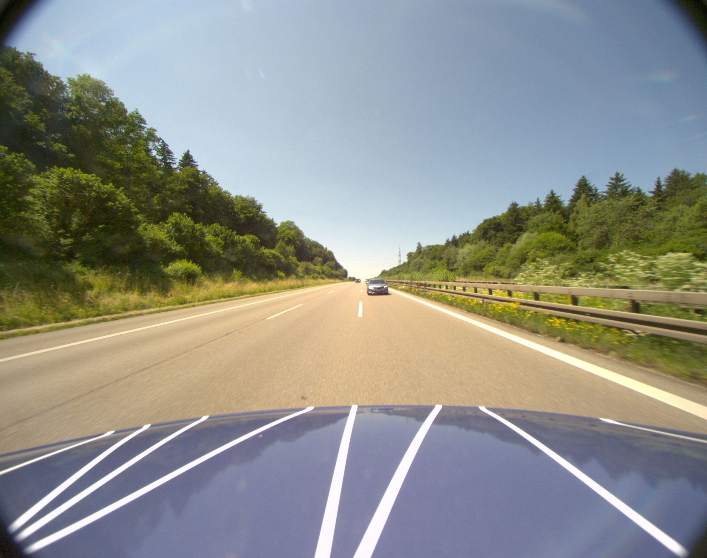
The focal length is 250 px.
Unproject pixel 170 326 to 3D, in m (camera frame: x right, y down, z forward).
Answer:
(-7.19, 1.75, 9.66)

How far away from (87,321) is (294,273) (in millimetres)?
50608

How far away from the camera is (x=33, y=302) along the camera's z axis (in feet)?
37.0

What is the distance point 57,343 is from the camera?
24.2ft

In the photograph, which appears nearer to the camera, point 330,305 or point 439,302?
point 439,302

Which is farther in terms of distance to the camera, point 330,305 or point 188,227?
point 188,227

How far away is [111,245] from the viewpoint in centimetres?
1897

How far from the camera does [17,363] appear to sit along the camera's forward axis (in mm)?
5604

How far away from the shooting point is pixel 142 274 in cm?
1896

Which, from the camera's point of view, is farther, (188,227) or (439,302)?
(188,227)

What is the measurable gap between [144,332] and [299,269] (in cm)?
6739

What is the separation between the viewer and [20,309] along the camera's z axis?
1036 cm

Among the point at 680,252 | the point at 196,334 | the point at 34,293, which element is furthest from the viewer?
the point at 680,252

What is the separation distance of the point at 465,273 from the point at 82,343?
82.8 m

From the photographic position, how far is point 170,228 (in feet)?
83.5

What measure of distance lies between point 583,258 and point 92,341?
5133 centimetres

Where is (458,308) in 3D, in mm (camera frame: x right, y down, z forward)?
(4661, 1213, 11202)

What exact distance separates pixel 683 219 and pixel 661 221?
623cm

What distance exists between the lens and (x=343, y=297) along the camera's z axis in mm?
22028

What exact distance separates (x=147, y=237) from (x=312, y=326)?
21.8m

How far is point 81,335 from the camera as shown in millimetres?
8638

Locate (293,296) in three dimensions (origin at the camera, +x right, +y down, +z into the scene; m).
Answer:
(-6.03, 1.46, 24.23)

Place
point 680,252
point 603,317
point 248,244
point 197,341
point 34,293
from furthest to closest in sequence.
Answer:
1. point 248,244
2. point 680,252
3. point 34,293
4. point 197,341
5. point 603,317
